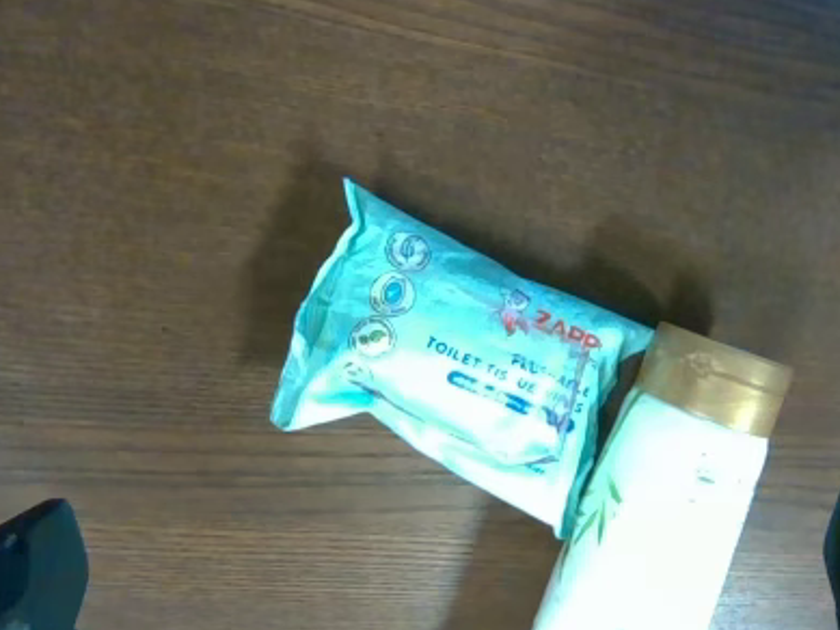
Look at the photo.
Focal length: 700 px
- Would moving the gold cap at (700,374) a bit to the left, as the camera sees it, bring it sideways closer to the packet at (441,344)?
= yes
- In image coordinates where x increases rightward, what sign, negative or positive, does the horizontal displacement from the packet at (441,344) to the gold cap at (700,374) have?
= positive
